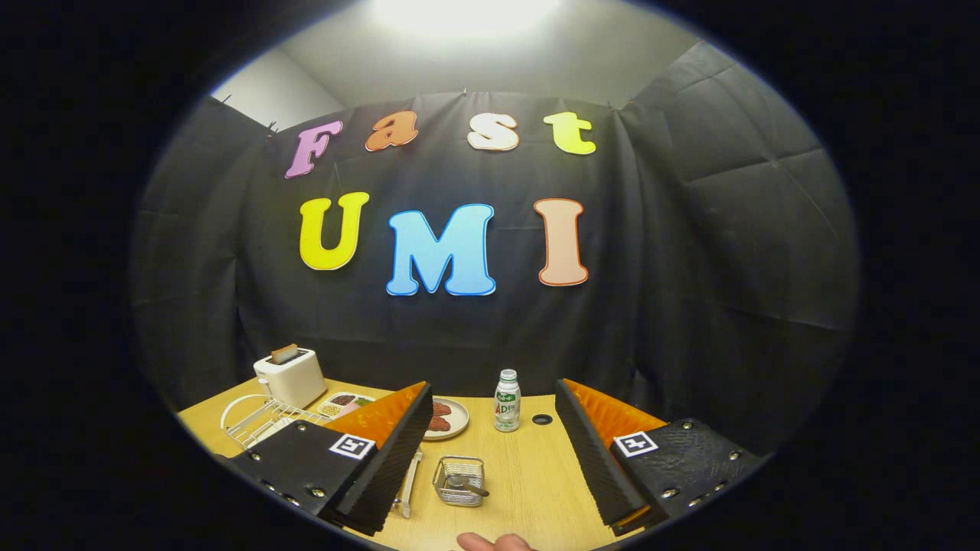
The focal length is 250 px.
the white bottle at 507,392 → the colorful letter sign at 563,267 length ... 42.7 cm
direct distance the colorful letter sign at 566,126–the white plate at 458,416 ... 114.5 cm
